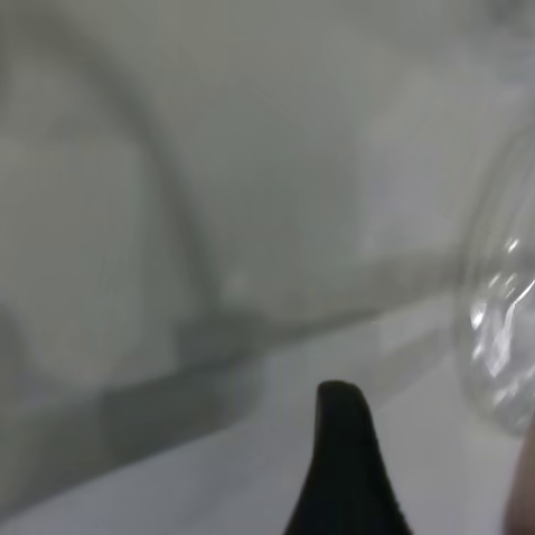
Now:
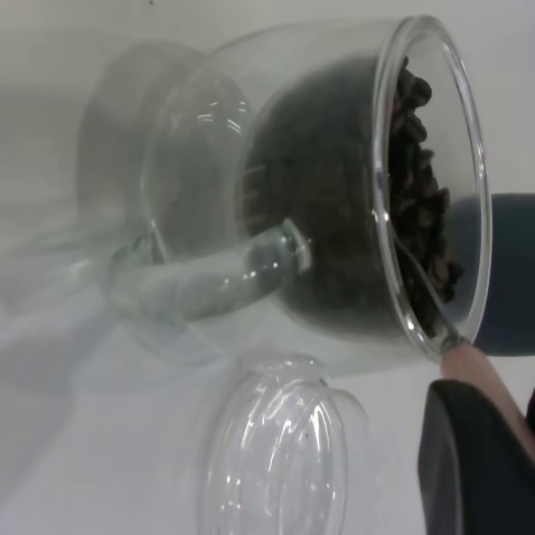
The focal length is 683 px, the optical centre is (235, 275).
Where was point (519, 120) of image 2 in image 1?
out of view
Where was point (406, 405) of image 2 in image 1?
out of view
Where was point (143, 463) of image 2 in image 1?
[420, 192]
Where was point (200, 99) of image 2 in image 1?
out of view
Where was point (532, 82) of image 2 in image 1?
out of view
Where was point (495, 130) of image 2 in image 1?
out of view
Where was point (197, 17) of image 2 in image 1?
out of view
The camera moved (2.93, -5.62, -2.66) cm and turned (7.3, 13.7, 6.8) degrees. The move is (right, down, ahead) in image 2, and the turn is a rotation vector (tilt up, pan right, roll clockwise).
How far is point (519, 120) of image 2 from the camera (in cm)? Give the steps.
Same point in image 1: out of view, so can't triangulate
Depth ≈ 61.9 cm
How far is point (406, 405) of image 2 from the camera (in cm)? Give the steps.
Same point in image 1: out of view, so can't triangulate
Depth ≈ 37.3 cm
